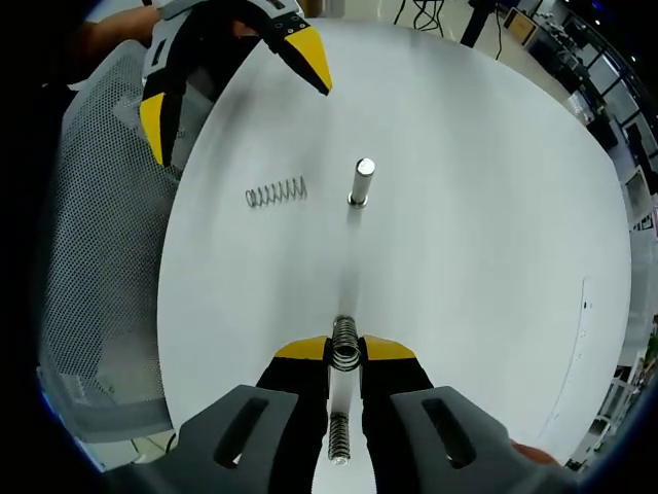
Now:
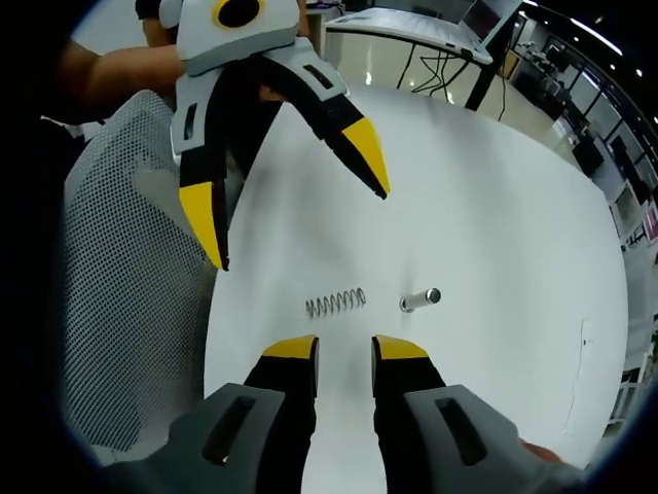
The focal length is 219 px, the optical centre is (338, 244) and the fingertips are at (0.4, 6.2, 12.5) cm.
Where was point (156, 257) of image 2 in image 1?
[132, 178]
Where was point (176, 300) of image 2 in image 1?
[143, 215]
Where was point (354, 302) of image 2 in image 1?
[295, 191]
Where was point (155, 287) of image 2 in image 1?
[129, 205]
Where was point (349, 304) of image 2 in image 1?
[290, 194]
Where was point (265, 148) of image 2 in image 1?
[241, 77]
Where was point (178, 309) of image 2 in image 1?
[144, 223]
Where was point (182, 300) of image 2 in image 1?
[148, 214]
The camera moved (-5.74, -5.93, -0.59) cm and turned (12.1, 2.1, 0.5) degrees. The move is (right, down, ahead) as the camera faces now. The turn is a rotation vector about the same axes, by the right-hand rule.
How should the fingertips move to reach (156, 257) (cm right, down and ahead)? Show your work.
In image 1: (132, 178)
Lens distortion: too large to triangulate
Depth by eye: about 15.1 cm
Right of the camera: about -17.0 cm
Down from the camera: about 1.2 cm
Offset = (right, down, depth) - fingertips = (-17.0, 1.2, 15.1) - (0.4, 6.2, 12.5) = (-17.4, -5.0, 2.6) cm
Would the fingertips close on that exact spot? no
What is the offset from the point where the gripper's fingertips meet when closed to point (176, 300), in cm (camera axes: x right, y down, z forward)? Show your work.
In image 1: (143, 215)
Lens distortion: too large to triangulate
Depth by eye: about 16.9 cm
Right of the camera: about -16.2 cm
Down from the camera: about 5.6 cm
Offset = (right, down, depth) - fingertips = (-16.2, 5.6, 16.9) - (0.4, 6.2, 12.5) = (-16.6, -0.6, 4.4) cm
Would the fingertips close on that exact spot? no
